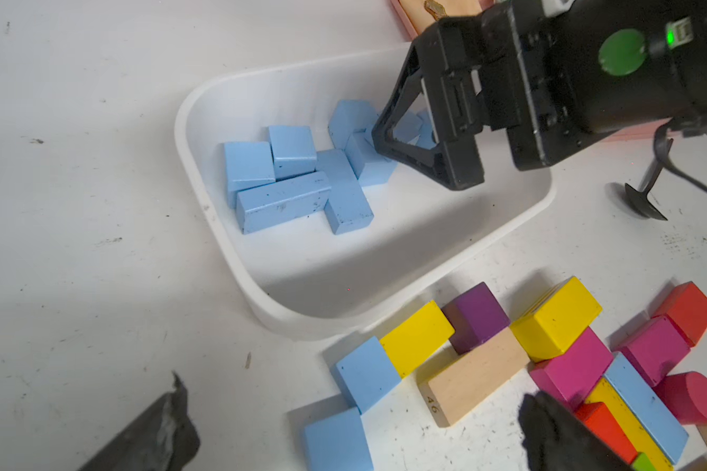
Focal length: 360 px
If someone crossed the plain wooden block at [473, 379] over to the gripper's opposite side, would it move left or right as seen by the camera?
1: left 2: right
1
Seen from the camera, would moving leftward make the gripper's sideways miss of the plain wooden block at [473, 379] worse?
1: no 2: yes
2
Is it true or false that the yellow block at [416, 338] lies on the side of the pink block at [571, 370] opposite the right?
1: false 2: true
2
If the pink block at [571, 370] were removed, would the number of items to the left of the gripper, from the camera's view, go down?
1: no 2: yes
1
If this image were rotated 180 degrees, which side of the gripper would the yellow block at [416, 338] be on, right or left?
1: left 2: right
1
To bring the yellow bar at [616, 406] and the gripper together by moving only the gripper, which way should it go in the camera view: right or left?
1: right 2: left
1
